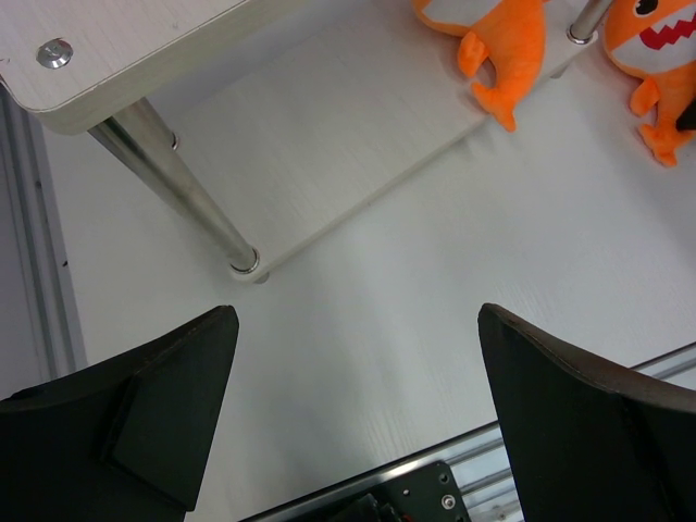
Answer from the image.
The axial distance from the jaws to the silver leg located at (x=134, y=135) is 3 in.
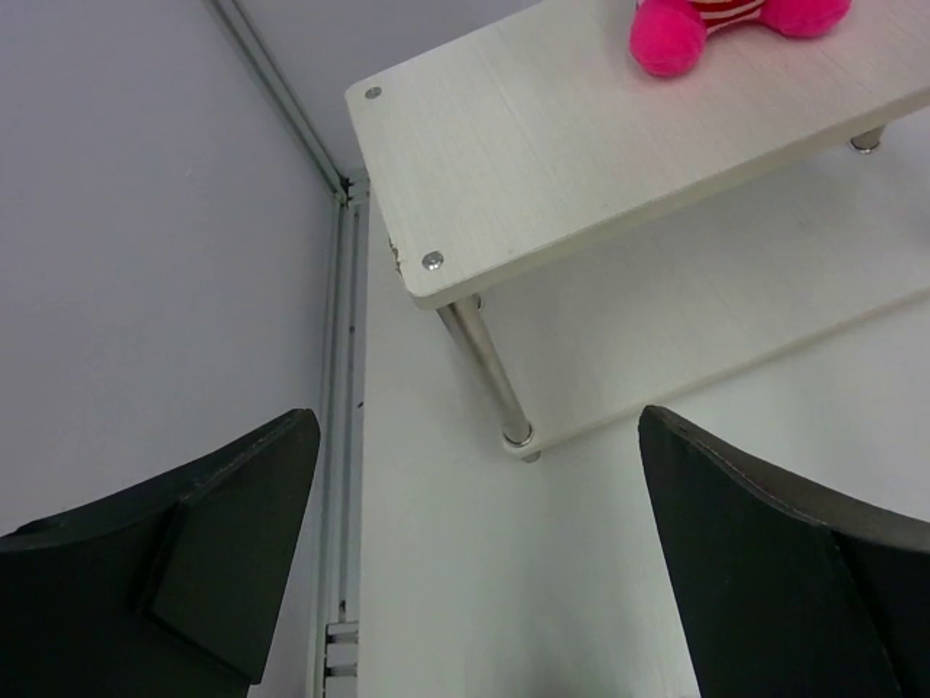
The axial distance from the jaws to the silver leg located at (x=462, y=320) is 6 in.
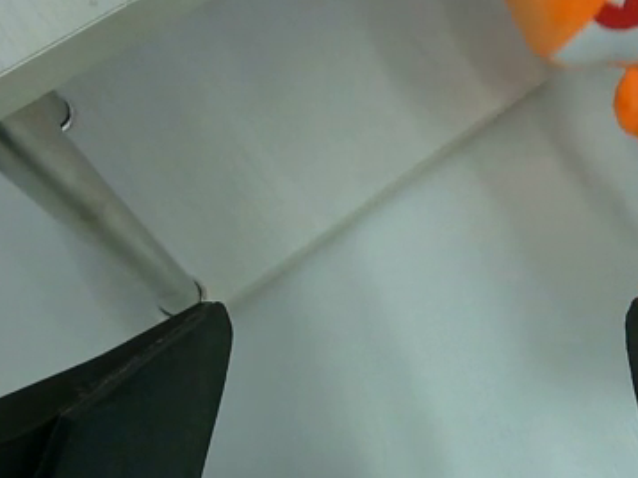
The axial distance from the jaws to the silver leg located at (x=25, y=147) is 3 in.
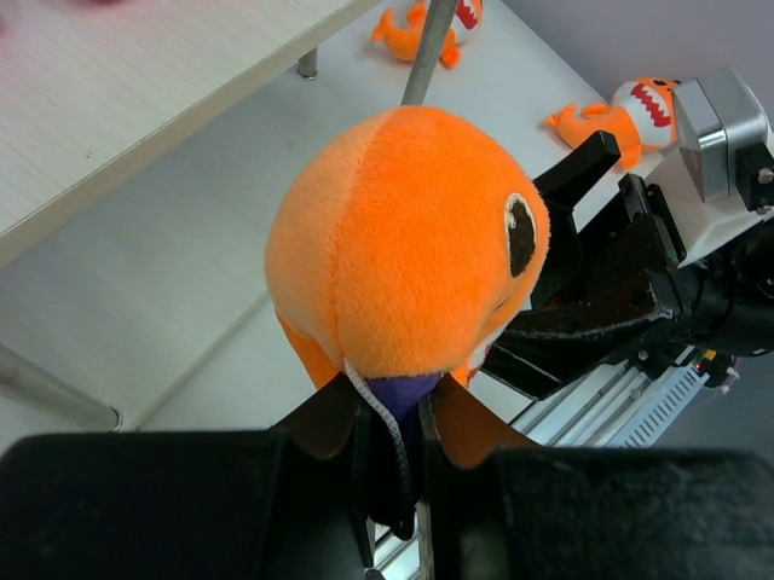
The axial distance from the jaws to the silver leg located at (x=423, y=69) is 17 in.
